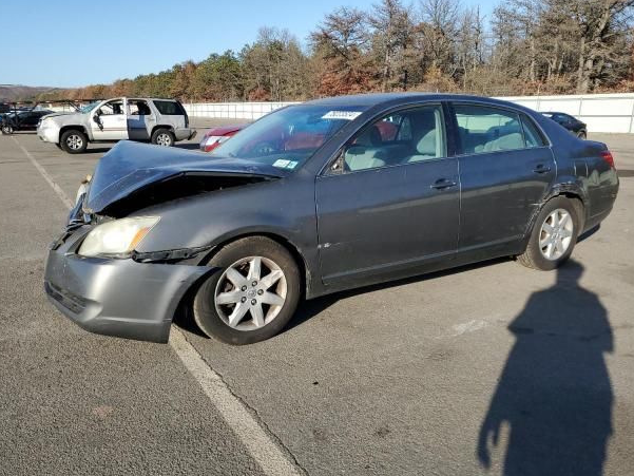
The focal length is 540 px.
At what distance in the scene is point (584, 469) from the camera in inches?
88.7

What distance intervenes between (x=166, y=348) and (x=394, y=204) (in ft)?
5.91

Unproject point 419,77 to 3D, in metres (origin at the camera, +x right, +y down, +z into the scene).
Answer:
(9.62, -15.07, 50.38)

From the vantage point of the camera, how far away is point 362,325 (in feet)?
12.3

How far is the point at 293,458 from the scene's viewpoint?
234 cm

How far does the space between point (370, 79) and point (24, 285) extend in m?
49.7

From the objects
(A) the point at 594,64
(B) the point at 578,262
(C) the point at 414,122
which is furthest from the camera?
(A) the point at 594,64

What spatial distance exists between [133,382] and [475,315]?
2.40m

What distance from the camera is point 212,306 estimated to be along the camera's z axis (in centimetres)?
323

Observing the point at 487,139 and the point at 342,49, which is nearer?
the point at 487,139

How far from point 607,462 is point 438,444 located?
71cm

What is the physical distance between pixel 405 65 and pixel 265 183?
4907cm

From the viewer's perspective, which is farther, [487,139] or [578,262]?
[578,262]

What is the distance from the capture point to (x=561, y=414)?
2657 millimetres

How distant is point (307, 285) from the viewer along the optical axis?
358 centimetres

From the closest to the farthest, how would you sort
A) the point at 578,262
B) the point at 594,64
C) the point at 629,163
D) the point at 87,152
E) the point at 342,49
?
the point at 578,262 < the point at 629,163 < the point at 87,152 < the point at 594,64 < the point at 342,49

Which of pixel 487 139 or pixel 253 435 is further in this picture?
pixel 487 139

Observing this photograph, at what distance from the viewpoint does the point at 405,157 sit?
3956mm

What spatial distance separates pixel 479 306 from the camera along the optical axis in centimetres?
410

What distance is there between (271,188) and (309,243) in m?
0.43

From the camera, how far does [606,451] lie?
2.37 m

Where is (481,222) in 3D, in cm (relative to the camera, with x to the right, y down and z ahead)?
(131, -13, 424)

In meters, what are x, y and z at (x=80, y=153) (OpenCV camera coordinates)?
(-7.87, -2.81, 17.97)
